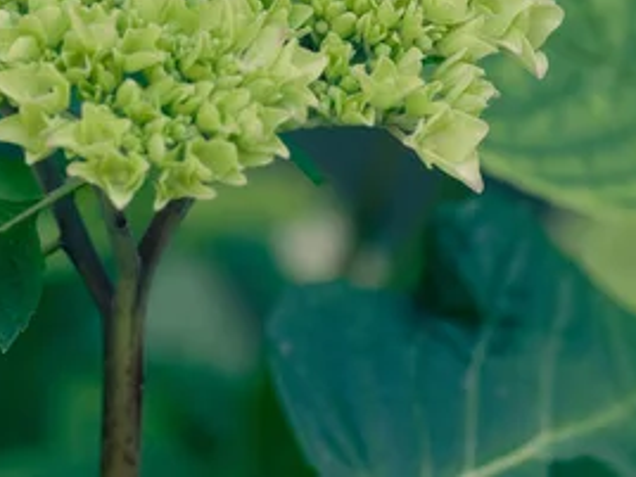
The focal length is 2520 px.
Operator: If I'm looking through this camera, how far away is the plant branch at <77, 236>?
Robot: approx. 31 centimetres
